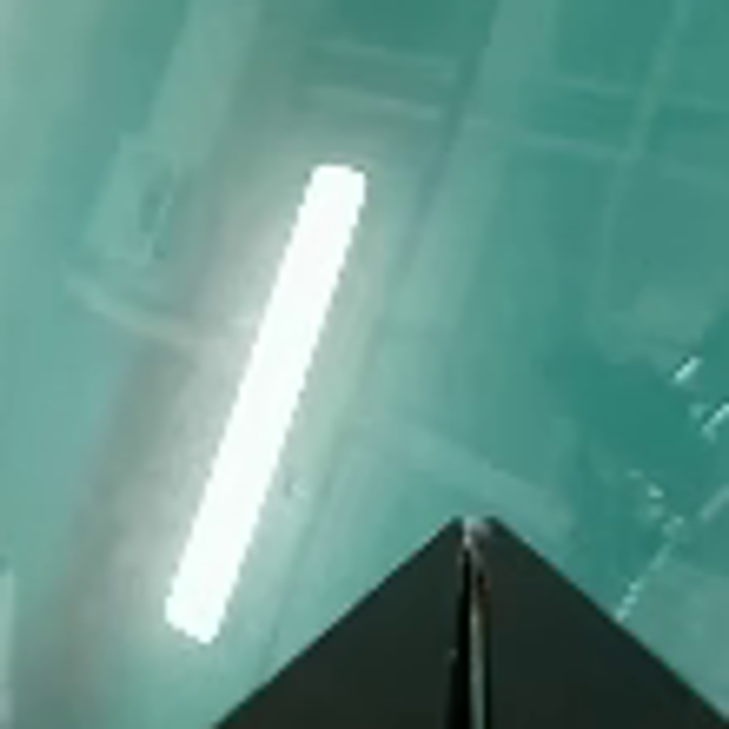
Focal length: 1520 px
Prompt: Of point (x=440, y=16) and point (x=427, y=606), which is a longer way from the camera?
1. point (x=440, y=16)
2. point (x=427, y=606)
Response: 1. point (x=440, y=16)

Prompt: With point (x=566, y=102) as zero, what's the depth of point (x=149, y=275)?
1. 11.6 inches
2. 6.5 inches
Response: 2. 6.5 inches

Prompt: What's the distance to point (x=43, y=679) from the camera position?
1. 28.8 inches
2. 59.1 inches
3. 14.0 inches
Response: 1. 28.8 inches

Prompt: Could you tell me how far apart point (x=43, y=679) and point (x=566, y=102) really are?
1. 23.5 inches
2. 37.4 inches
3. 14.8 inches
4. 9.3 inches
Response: 3. 14.8 inches

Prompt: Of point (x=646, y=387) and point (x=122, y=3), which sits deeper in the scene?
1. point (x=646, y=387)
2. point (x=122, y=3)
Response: 2. point (x=122, y=3)

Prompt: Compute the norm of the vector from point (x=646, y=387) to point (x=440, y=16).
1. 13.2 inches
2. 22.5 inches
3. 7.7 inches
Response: 3. 7.7 inches

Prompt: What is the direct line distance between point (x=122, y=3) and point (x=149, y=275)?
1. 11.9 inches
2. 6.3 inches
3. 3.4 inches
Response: 2. 6.3 inches

